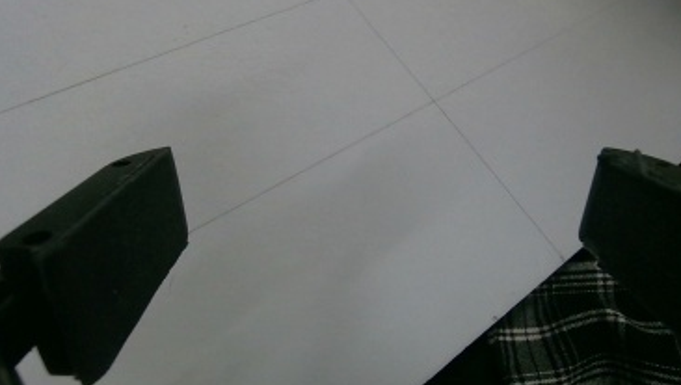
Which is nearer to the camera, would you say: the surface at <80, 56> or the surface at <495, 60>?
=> surface at <80, 56>
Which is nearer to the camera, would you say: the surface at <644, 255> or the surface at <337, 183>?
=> surface at <644, 255>
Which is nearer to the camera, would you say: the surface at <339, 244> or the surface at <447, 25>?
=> surface at <339, 244>
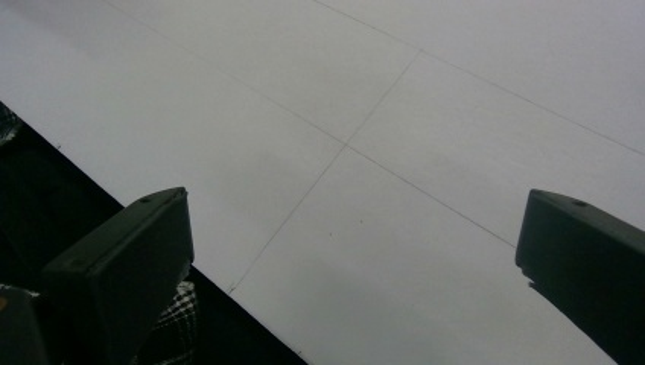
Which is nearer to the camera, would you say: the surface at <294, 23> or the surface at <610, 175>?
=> surface at <610, 175>
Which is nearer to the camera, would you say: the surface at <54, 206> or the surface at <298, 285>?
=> surface at <298, 285>
